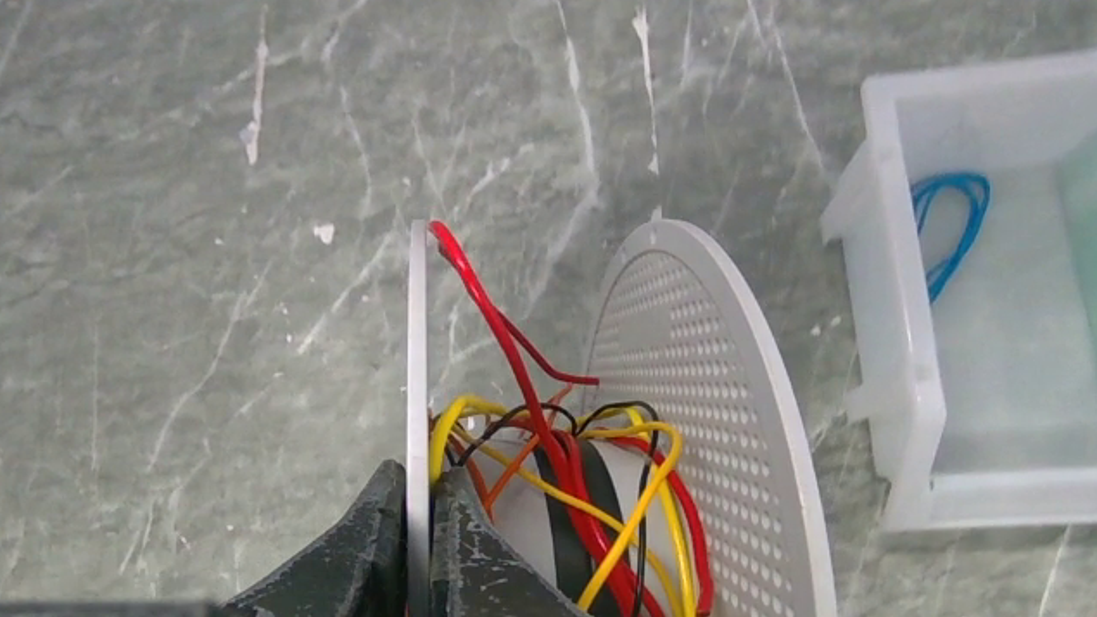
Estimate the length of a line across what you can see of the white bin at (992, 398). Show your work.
True size ≈ 18.4 cm
Opposite edges: (1005, 62), (1021, 525)
Size in pixels = √((1021 − 1005)² + (525 − 62)²) = 463 px
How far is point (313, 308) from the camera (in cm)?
40.7
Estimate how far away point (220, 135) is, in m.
0.440
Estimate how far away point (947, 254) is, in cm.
35.3
